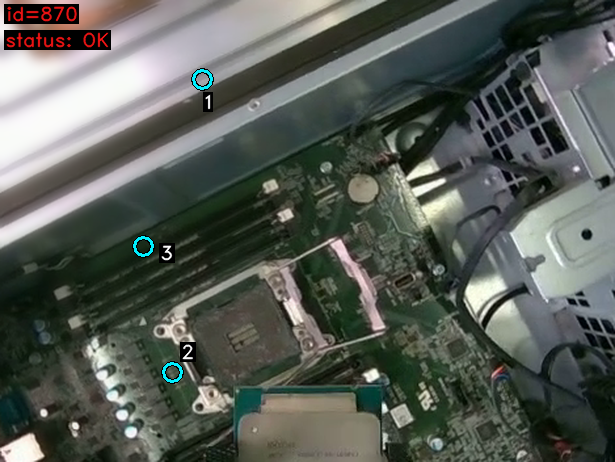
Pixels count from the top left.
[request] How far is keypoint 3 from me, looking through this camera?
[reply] roughly 33.6 centimeters
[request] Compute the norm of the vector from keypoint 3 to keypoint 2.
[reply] roughly 8.5 centimeters
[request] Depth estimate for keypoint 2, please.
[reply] roughly 33.1 centimeters
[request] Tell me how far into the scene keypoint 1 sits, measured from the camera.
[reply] roughly 37.1 centimeters
